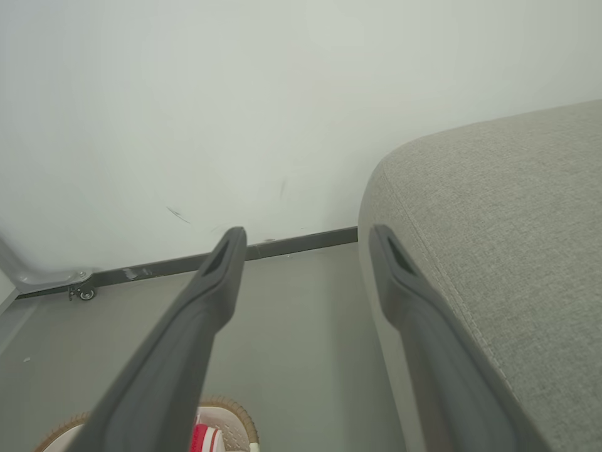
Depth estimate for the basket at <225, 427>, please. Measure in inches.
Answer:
14.8
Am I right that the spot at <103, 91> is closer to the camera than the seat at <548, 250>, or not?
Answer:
no
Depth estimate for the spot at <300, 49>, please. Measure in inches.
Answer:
22.9
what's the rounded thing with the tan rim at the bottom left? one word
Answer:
Basket
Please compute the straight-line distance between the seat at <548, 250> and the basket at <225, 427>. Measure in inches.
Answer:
15.6
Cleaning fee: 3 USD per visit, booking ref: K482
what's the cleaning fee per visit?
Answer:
The cleaning fee is 3 USD per visit.
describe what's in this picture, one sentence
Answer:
Two dark gripper fingers point out over a grey floor, with a grey fabric-covered piece of furniture on the right, a white wall behind, and a basket holding something red and white at the bottom left.
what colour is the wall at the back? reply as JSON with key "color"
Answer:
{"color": "white"}
